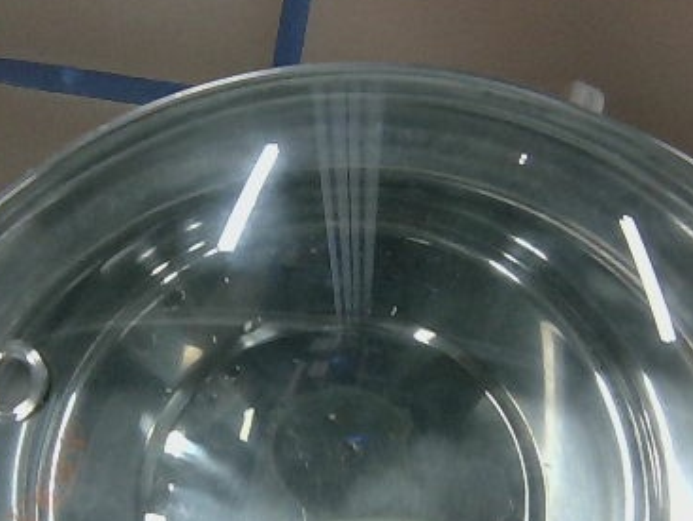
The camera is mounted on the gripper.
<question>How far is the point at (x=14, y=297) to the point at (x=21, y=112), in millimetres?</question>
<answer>148</answer>
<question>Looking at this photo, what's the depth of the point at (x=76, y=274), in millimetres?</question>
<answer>203</answer>
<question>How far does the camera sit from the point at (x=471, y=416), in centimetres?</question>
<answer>25.9</answer>
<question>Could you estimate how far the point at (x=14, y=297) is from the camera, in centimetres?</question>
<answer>19.6</answer>
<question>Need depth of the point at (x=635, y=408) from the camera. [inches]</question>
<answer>9.4</answer>
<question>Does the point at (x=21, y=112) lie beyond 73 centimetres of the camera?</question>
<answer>No.</answer>
